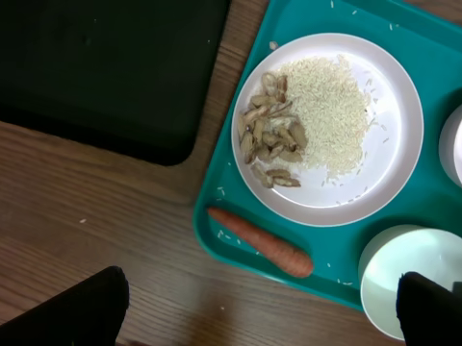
If the image were rotated by four quarter turns, would the white round plate @ (334, 205) sit on the left or right?
right

Suppose the arm on whichever side of the frame is closer handles the white round plate @ (334, 205). Is that the right-side arm?
yes

